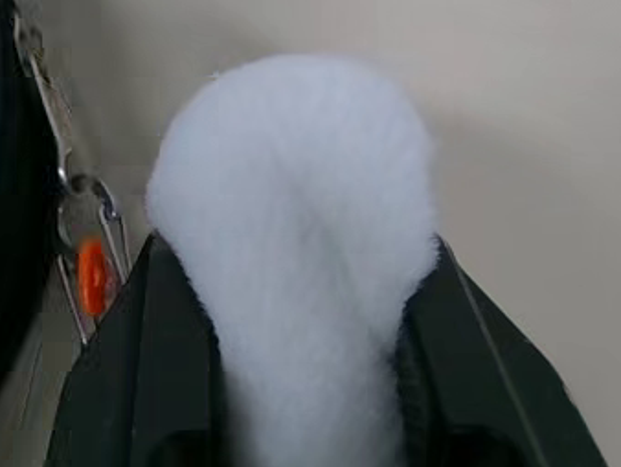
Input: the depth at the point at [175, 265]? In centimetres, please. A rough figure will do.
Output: From the viewpoint of this photo, the point at [175, 265] is 7 centimetres away.
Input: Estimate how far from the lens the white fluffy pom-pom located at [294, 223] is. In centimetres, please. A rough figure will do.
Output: From the lens, the white fluffy pom-pom located at [294, 223] is about 7 centimetres away.
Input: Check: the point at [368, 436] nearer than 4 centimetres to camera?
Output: no
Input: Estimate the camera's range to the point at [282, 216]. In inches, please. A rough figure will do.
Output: The distance from the camera to the point at [282, 216] is 3 inches.
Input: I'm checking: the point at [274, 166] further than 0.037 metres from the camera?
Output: yes
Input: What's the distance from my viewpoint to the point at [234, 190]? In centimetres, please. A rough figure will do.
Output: The point at [234, 190] sits 7 centimetres from the camera.
